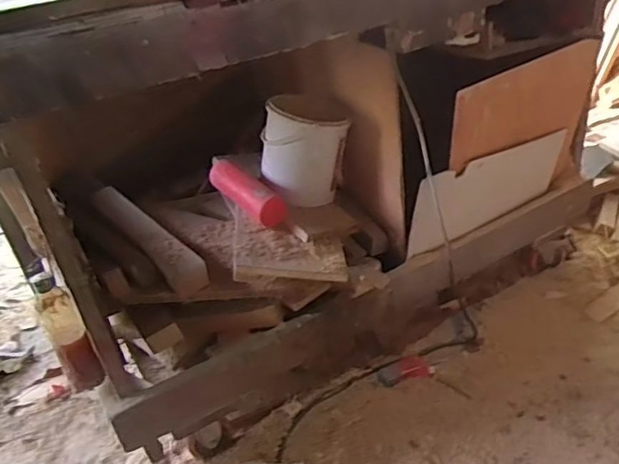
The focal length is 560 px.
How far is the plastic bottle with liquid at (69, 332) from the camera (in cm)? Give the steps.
Endpoints: (47, 290), (91, 388)
True size ≈ 18.0 cm
Size in pixels = √((91 − 47)² + (388 − 290)²) = 107 px
Depth = focal length × true size ÷ size in pixels = 560 × 18.0 ÷ 107 = 94.2 cm
